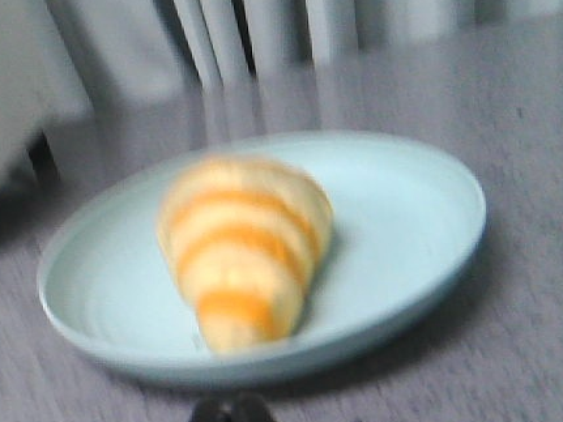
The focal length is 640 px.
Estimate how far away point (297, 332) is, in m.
0.26
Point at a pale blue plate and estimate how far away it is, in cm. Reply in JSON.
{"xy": [409, 207], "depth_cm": 31.8}
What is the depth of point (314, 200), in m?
0.29
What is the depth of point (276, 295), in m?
0.24
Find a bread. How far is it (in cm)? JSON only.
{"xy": [244, 225], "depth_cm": 26.2}
